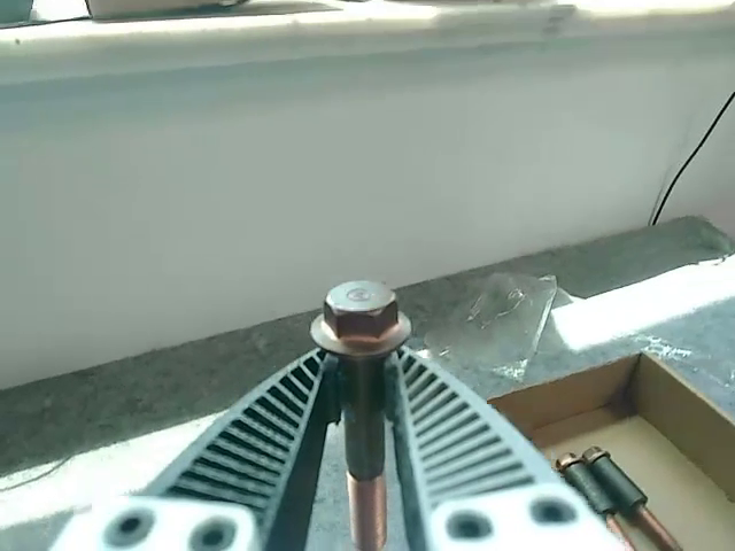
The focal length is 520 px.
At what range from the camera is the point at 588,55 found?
0.526 meters

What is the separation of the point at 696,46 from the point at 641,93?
0.276ft

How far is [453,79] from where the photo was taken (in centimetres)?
47.5

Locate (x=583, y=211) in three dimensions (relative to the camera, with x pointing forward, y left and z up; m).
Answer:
(0.637, -0.264, 0.078)

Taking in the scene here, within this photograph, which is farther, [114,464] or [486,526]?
[114,464]

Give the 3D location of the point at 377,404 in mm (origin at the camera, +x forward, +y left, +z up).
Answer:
(121, -2, -30)

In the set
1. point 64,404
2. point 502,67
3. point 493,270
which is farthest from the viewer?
point 493,270

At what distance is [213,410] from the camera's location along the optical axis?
416mm

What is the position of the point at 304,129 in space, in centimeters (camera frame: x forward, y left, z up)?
(43.9, 5.4, 12.4)

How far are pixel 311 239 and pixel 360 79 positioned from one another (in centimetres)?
15.0

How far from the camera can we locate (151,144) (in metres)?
0.395

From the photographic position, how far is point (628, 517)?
12.85 inches

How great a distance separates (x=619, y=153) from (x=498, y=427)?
61.1 centimetres

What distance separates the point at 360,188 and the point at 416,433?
409 mm

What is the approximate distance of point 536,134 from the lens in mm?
549

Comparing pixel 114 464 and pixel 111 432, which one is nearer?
pixel 114 464

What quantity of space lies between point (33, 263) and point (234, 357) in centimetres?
17.5

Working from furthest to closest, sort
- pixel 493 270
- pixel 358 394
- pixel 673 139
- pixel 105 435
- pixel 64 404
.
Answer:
pixel 673 139
pixel 493 270
pixel 64 404
pixel 105 435
pixel 358 394

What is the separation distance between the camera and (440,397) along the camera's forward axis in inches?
4.09

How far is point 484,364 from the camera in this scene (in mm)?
455

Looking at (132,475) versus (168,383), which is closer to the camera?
(132,475)

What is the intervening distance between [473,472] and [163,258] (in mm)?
406

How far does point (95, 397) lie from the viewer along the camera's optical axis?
430mm
